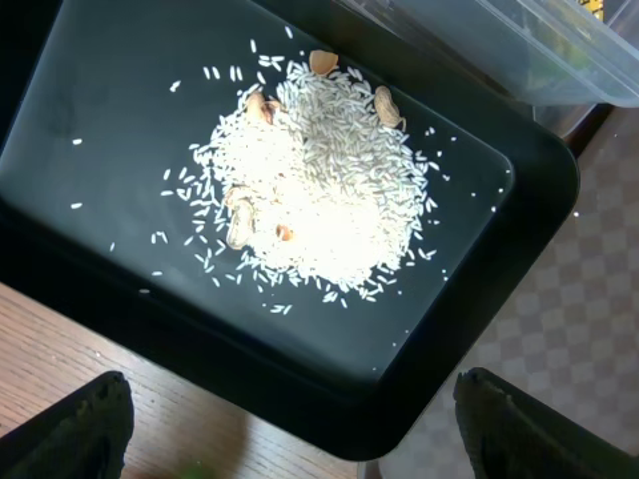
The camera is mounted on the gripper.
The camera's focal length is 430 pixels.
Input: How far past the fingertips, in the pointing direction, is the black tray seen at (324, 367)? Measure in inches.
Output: 4.9
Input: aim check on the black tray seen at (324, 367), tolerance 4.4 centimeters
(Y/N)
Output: N
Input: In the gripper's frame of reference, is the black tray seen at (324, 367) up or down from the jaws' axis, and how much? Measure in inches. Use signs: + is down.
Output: 4.2
